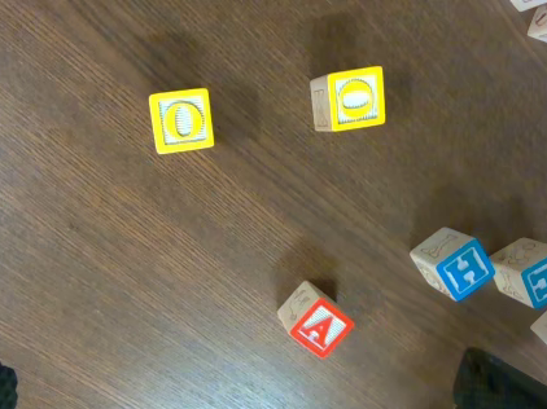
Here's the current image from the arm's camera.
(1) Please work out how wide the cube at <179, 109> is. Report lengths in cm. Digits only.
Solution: 2.9
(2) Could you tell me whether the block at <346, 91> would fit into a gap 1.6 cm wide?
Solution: No
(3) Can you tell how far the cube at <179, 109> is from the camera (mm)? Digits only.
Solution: 215
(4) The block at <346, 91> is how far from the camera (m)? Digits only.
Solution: 0.221
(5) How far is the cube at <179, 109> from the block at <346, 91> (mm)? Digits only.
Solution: 88
